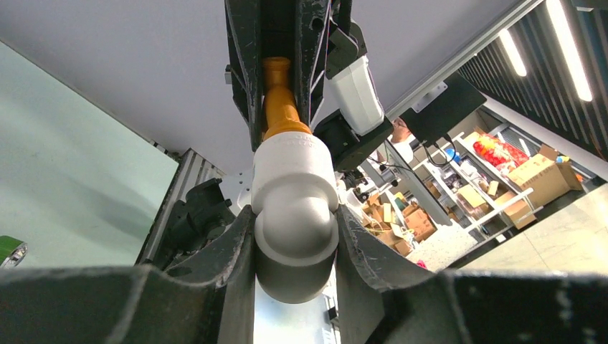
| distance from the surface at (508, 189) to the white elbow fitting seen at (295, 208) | 177.4 inches |
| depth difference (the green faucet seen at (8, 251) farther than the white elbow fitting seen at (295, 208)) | 9.1 inches |
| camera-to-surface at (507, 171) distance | 153.9 inches |
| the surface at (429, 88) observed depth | 30.3 inches |
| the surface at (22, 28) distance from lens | 24.7 inches |
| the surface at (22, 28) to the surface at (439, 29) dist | 35.2 inches |
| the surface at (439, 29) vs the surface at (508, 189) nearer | the surface at (439, 29) |
